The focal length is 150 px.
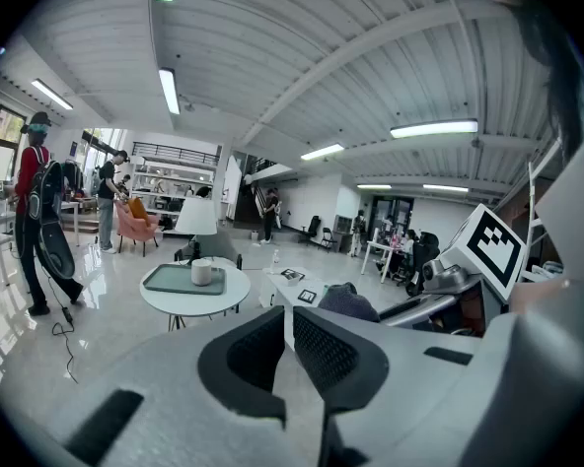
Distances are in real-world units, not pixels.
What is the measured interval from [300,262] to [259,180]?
413.4 cm

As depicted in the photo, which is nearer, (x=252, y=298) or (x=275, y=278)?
(x=275, y=278)

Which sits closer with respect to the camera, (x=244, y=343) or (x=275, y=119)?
(x=244, y=343)

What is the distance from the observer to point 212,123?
9.012ft

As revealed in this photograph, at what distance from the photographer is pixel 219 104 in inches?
78.11

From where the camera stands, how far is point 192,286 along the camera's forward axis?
20.58 inches

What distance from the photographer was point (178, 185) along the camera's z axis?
2.885m

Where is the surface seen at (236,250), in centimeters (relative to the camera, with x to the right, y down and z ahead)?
(-45.6, 14.2, 117.5)

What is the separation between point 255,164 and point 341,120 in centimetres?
410.3

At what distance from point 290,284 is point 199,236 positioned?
2.771ft

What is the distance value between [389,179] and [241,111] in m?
4.384

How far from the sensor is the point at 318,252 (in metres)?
4.372

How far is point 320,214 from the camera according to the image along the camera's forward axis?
523.3 cm

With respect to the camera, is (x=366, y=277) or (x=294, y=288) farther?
(x=366, y=277)

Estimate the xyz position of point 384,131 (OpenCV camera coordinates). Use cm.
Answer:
(168.8, -186.7, 216.6)

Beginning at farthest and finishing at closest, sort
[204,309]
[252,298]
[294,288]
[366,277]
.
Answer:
[366,277], [252,298], [294,288], [204,309]

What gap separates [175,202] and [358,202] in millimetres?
5715

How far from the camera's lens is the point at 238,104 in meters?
2.088

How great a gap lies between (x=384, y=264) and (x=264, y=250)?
2.887 meters

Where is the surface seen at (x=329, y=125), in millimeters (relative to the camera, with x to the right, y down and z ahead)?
(737, -2087, 2474)

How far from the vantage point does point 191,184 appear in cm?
319.7

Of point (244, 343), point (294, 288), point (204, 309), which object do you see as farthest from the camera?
point (294, 288)

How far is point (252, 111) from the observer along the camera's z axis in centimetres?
230.0
